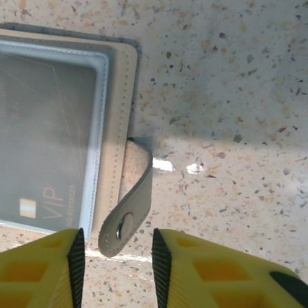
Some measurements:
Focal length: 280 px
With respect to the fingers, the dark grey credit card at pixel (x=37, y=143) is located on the left.
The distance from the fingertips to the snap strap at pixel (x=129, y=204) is 0.014 metres.
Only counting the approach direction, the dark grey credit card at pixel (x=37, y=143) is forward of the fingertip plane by 0.053 metres.
